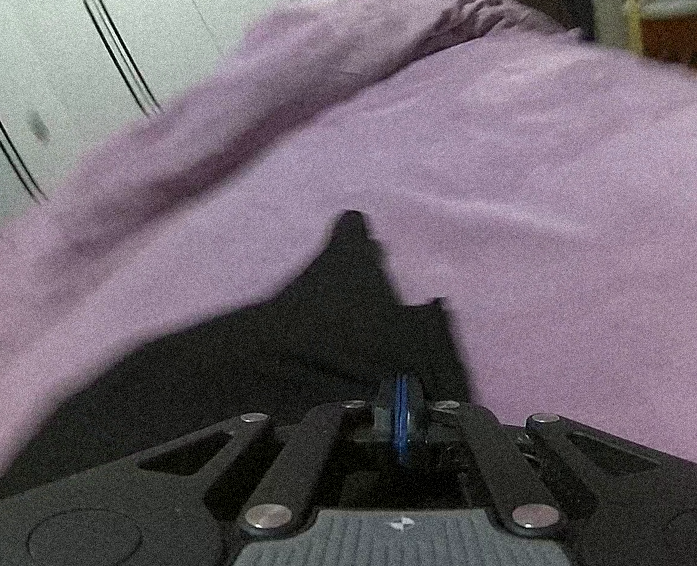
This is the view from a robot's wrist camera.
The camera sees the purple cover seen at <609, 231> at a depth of 0.167 m.
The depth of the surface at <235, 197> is 0.500 m.
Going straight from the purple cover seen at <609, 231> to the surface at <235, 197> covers 0.417 m.
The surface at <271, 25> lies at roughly 0.703 m from the camera.
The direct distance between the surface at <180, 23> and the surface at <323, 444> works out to 1.995 m.
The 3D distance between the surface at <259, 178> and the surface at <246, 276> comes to 0.230 m.
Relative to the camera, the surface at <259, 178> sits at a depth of 0.513 m.
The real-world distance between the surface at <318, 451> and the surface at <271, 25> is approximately 0.804 m.
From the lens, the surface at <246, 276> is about 0.317 m away.
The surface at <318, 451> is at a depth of 0.078 m.
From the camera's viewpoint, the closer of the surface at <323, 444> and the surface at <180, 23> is the surface at <323, 444>.
